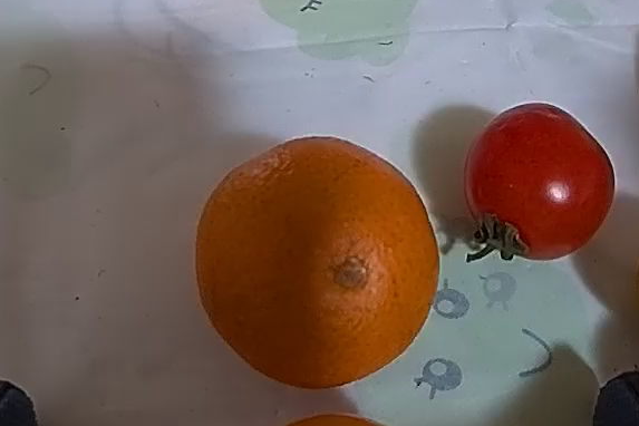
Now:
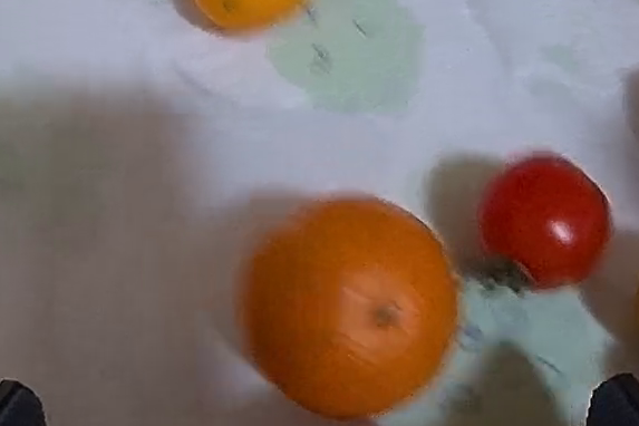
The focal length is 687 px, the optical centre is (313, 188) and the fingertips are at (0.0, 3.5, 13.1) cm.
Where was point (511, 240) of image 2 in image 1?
[502, 200]
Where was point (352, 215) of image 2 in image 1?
[321, 161]
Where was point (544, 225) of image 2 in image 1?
[540, 186]
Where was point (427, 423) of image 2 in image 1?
[399, 397]
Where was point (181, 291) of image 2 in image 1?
[143, 241]
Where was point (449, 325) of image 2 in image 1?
[428, 289]
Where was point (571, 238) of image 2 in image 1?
[568, 201]
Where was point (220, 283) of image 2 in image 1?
[183, 233]
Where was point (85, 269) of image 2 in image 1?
[47, 214]
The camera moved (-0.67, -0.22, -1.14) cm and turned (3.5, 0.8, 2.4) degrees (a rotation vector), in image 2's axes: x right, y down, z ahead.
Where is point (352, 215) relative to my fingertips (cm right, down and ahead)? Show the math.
Match in image 1: (321, 161)
Lens distortion: small
Corrected for the turn = (321, 161) rotated by (-3.5, -0.8, -2.4) degrees = (311, 203)
Disparity in x = 311 - 352 = -41 px
Pixels from centre = 311 - 313 = -2 px
Depth = (focal length * move right - pixels from centre * move ahead) / disparity = (687 * (-0.67) - (-2) * (-1.14)) / (-41) = (-460.29 - 2.28) / (-41) = -462.57 / (-41) = 11.3 cm
Right of the camera = (x - centre x) * depth / focal length = (352 - 313) * 11.3 / 687 = 0.6 cm
Down from the camera = (y - centre y) * depth / focal length = (215 - 188) * 11.3 / 687 = 0.4 cm
Offset = (right, down, depth) - fingertips = (0.6, 0.4, 11.3) - (0.0, 3.5, 13.1) = (0.6, -3.1, -1.8) cm
Is that point where the fingertips would close? no
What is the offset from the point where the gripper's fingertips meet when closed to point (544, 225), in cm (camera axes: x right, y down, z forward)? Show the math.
Match in image 1: (540, 186)
Lens distortion: too large to triangulate
Depth ≈ 12.7 cm
Right of the camera ≈ 4.5 cm
Down from the camera ≈ 0.7 cm
Offset = (right, down, depth) - fingertips = (4.5, 0.7, 12.7) - (0.0, 3.5, 13.1) = (4.5, -2.8, -0.4) cm
Is that point where the fingertips would close? no
